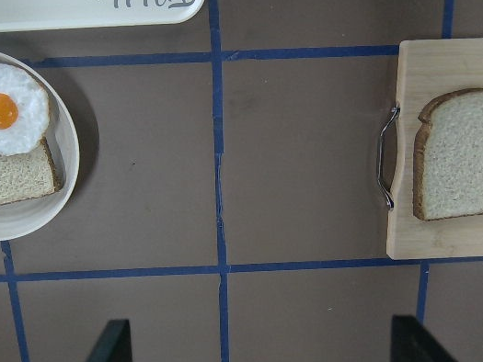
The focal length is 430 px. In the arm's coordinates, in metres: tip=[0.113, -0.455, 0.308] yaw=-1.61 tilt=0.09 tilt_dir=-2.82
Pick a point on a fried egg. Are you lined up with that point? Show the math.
Fried egg: at (0, 104)
Spot straight below the gripper: (230, 174)
Error right in the image ≈ -0.220 m
Error up in the image ≈ 0.082 m
Image right, in the arm's axes = (cos(yaw), sin(yaw)) = (cos(-1.61), sin(-1.61)) = (-0.039, -0.999)
Image up, in the arm's axes = (-sin(yaw), cos(yaw)) = (0.999, -0.039)
Move = error right · image right + error up · image up = -0.220 · (-0.039, -0.999) + 0.082 · (0.999, -0.039) = (0.090, 0.217) m
Target = tip + move = (0.113, -0.455) + (0.090, 0.217) = (0.203, -0.238) m
Length of the move = √(0.090² + 0.217²) = 0.235 m
Lined up (within 0.02 m)? 0.235 ≥ 0.02, so no
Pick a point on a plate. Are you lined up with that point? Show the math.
Plate: at (10, 220)
Spot straight below the gripper: (230, 174)
Error right in the image ≈ -0.236 m
Error up in the image ≈ -0.041 m
Image right, in the arm's axes = (cos(yaw), sin(yaw)) = (cos(-1.61), sin(-1.61)) = (-0.039, -0.999)
Image up, in the arm's axes = (-sin(yaw), cos(yaw)) = (0.999, -0.039)
Move = error right · image right + error up · image up = -0.236 · (-0.039, -0.999) + (-0.041) · (0.999, -0.039) = (-0.032, 0.237) m
Target = tip + move = (0.113, -0.455) + (-0.032, 0.237) = (0.081, -0.218) m
Length of the move = √((-0.032)² + 0.237²) = 0.239 m
Lined up (within 0.02 m)? 0.239 ≥ 0.02, so no
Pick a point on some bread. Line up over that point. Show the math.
Bread: at (465, 161)
Spot straight below the gripper: (230, 174)
Error right in the image ≈ 0.243 m
Error up in the image ≈ 0.014 m
Image right, in the arm's axes = (cos(yaw), sin(yaw)) = (cos(-1.61), sin(-1.61)) = (-0.039, -0.999)
Image up, in the arm's axes = (-sin(yaw), cos(yaw)) = (0.999, -0.039)
Move = error right · image right + error up · image up = 0.243 · (-0.039, -0.999) + 0.014 · (0.999, -0.039) = (0.005, -0.243) m
Target = tip + move = (0.113, -0.455) + (0.005, -0.243) = (0.118, -0.698) m
Length of the move = √(0.005² + (-0.243)²) = 0.243 m
Already lined up (within 0.02 m)? 0.243 ≥ 0.02, so no
